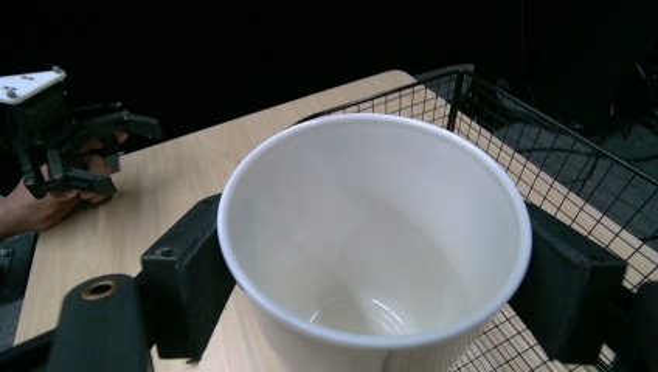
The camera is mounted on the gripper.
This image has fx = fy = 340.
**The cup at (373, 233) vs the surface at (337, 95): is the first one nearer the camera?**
yes

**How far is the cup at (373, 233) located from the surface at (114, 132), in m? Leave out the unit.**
0.405

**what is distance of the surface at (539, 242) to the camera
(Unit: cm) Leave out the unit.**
7.1

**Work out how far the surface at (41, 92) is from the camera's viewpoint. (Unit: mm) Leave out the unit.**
339

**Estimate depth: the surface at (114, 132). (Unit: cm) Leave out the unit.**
40.7

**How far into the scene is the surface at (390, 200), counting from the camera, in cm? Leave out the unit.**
11.2

